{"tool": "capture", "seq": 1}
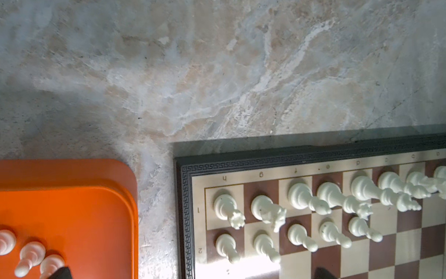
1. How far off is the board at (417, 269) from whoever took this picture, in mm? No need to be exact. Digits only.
275
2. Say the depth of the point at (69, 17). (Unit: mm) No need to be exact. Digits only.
158
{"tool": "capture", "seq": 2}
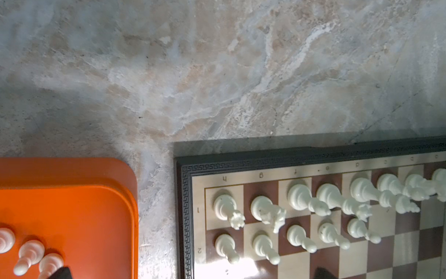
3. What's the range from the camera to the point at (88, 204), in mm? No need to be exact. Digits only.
173
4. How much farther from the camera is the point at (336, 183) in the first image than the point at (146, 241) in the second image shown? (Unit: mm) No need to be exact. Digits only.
35
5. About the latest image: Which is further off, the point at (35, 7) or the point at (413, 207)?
point at (413, 207)
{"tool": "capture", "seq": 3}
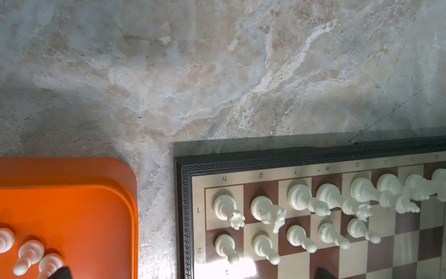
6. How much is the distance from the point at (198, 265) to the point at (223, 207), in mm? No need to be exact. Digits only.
51
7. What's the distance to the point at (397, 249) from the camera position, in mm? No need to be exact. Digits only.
265
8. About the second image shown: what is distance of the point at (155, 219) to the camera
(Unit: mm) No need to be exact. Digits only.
195
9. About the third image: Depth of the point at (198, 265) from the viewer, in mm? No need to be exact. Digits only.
195
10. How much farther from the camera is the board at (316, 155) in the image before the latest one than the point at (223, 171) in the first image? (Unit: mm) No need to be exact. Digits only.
29
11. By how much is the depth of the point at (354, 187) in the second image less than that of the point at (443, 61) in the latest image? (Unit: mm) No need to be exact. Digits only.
42
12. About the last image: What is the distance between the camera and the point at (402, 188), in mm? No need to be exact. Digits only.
235
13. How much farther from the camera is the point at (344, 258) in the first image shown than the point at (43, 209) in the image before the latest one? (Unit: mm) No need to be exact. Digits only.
80
